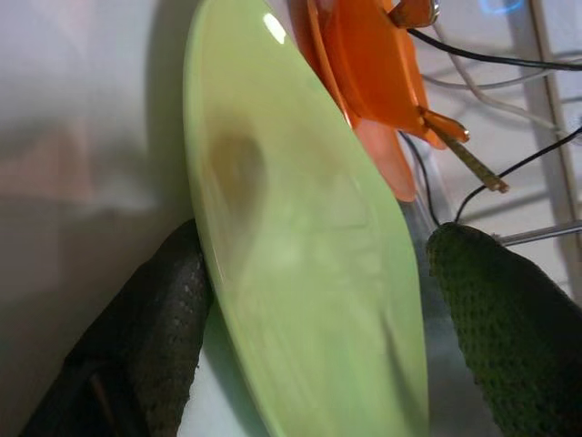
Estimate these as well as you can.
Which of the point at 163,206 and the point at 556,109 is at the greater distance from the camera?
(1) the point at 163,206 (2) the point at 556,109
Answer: (2)
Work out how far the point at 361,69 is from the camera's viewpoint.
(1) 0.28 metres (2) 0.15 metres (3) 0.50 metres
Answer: (1)
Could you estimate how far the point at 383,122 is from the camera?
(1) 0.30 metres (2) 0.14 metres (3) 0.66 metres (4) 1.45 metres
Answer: (1)
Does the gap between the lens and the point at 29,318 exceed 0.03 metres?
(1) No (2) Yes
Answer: (2)
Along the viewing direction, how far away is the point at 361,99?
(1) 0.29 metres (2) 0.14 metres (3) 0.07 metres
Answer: (1)
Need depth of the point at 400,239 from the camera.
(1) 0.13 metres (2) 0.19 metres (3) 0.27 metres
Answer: (3)
